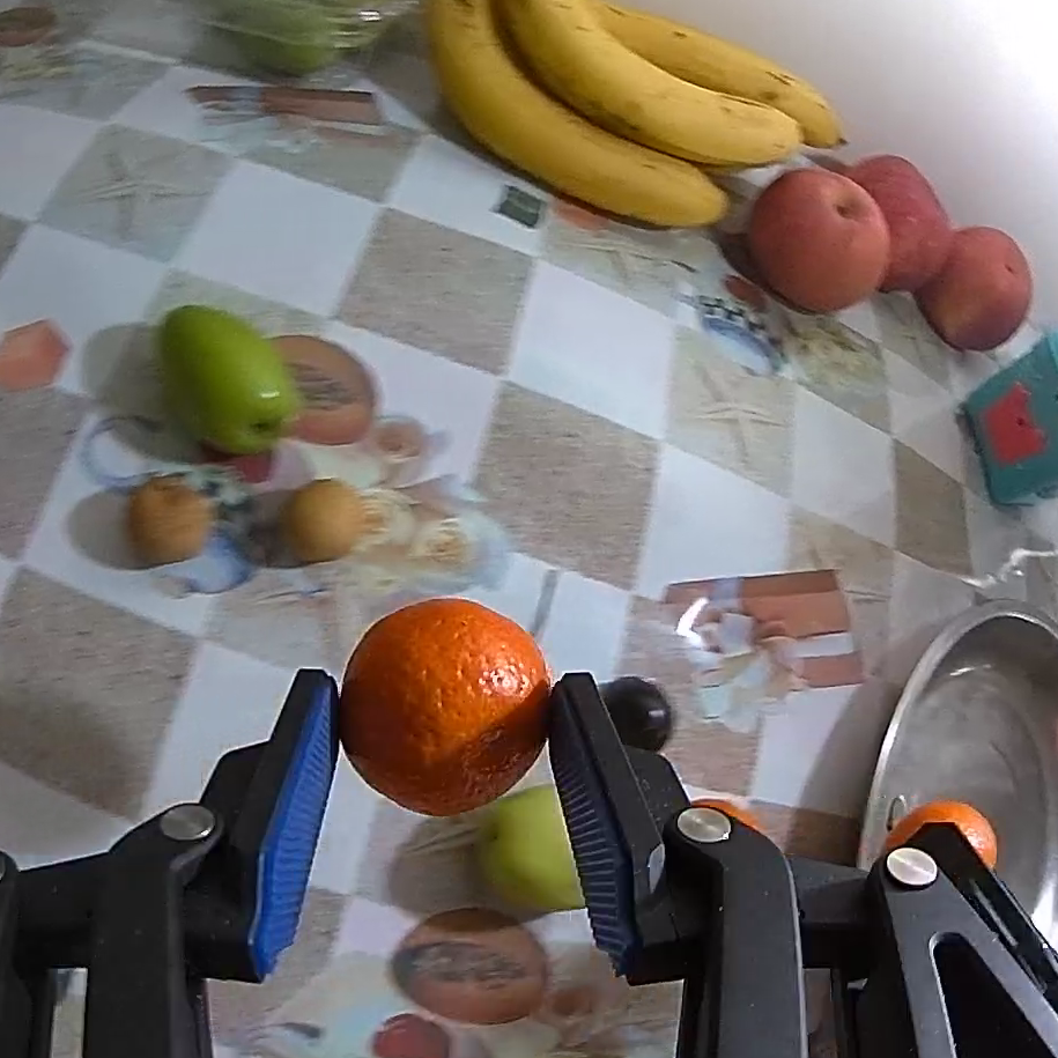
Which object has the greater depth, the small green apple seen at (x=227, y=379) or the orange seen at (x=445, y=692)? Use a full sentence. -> Of the small green apple seen at (x=227, y=379) and the orange seen at (x=445, y=692), the more remote from the camera is the small green apple.
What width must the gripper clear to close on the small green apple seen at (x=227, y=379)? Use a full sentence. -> The width of the small green apple seen at (x=227, y=379) is 1.4 inches.
